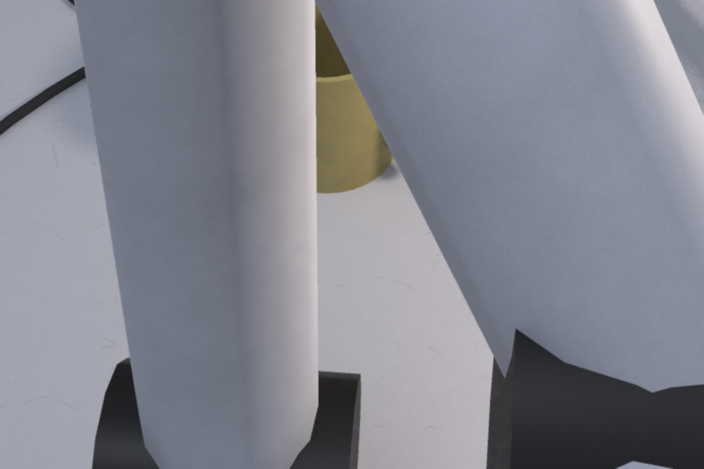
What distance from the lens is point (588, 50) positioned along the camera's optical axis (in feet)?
0.879

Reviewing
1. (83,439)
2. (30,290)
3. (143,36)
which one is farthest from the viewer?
(30,290)

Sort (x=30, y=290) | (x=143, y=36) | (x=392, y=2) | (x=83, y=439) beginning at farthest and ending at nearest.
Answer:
(x=30, y=290), (x=83, y=439), (x=143, y=36), (x=392, y=2)

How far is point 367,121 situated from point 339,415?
9.09 inches

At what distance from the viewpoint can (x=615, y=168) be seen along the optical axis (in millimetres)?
273

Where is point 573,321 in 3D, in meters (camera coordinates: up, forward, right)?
(-0.018, 0.284, 0.046)

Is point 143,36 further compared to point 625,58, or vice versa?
point 143,36

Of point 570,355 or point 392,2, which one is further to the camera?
point 570,355

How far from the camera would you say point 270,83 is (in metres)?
0.363

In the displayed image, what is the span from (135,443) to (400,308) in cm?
22.6

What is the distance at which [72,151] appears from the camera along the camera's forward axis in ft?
2.453

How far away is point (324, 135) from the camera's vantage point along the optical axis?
69.0cm

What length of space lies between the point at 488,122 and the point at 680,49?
552 millimetres

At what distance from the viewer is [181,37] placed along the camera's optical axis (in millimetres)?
343

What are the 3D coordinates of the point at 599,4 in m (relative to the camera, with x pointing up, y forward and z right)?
(0.046, 0.269, 0.049)

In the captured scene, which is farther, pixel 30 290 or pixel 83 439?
pixel 30 290

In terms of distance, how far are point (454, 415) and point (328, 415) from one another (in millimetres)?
167

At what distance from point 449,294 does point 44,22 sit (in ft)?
0.995

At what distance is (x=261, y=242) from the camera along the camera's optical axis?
401mm

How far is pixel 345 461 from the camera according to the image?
48.6 centimetres

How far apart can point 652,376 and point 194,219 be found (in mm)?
154

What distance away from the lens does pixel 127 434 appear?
19.38 inches

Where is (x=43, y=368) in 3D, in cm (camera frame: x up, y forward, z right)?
(-6.6, 66.8, -15.3)
